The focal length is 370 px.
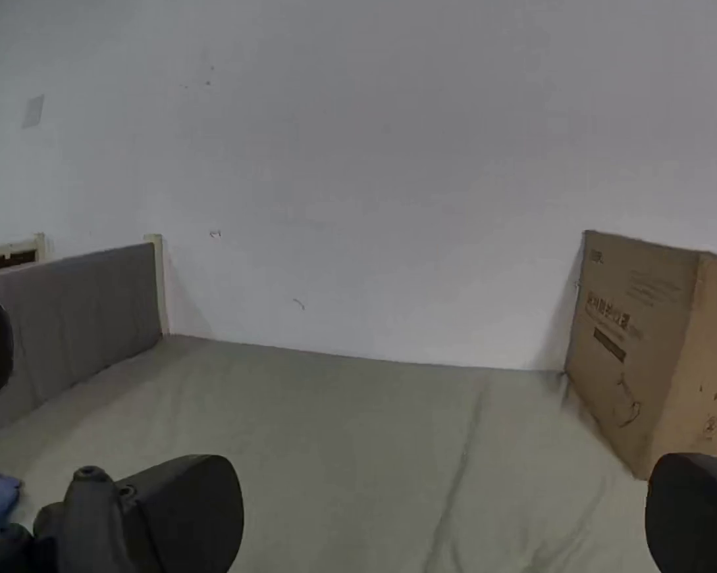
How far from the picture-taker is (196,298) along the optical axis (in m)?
1.367

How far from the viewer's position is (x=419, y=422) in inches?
33.99

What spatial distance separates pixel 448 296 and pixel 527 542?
0.805m

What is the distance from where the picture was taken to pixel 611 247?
842mm

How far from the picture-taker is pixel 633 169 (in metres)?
0.952

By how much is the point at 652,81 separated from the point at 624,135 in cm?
25.0

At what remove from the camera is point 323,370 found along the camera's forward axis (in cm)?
115.7

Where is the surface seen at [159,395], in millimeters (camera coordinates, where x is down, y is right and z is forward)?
(291, -562, 931)

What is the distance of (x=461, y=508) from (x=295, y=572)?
0.994 feet

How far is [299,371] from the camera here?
113.9 centimetres

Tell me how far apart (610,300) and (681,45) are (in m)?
1.023

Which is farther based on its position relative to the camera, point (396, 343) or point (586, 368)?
point (396, 343)

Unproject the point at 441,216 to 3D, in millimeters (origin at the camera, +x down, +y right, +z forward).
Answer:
(-221, 254, 1130)

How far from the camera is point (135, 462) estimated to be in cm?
64.8

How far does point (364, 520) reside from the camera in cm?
55.2

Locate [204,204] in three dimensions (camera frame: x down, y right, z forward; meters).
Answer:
(-0.291, -0.568, 1.287)

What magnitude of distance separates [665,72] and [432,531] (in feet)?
4.958

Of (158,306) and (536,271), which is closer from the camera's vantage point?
(536,271)

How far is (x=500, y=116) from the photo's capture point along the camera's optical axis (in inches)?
40.48

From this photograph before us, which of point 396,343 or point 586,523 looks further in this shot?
point 396,343

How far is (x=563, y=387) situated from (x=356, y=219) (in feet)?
2.773
